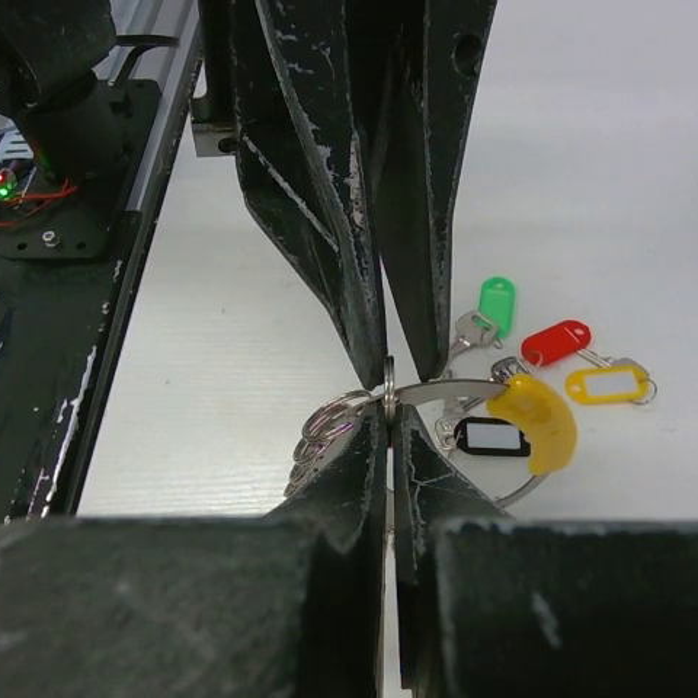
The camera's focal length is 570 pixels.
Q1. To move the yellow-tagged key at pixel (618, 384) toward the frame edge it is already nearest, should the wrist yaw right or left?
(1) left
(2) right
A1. 1

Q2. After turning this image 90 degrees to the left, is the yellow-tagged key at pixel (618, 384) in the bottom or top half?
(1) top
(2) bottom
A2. 1

